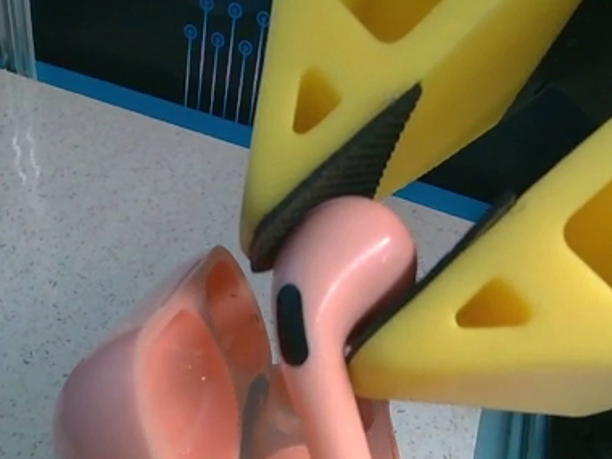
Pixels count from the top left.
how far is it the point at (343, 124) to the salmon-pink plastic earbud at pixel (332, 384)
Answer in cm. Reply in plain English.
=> Going straight from the point at (343, 124) to the salmon-pink plastic earbud at pixel (332, 384) covers 2.5 centimeters.
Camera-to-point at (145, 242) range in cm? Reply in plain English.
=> From the lens, the point at (145, 242) is about 57.6 centimeters away.
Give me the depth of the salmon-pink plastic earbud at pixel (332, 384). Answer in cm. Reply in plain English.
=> The picture puts the salmon-pink plastic earbud at pixel (332, 384) at a depth of 6.0 centimeters.
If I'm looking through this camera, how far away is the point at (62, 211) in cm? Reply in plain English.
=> The point at (62, 211) has a depth from the camera of 59.2 centimeters.
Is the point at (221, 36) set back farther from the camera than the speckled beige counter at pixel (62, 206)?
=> yep
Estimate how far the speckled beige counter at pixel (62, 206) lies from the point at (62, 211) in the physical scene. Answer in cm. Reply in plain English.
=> From the point at (62, 211) to the speckled beige counter at pixel (62, 206) it is 0.9 centimeters.
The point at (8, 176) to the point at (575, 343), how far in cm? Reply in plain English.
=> Taking depth into account, the point at (8, 176) and the point at (575, 343) are 65.8 centimeters apart.
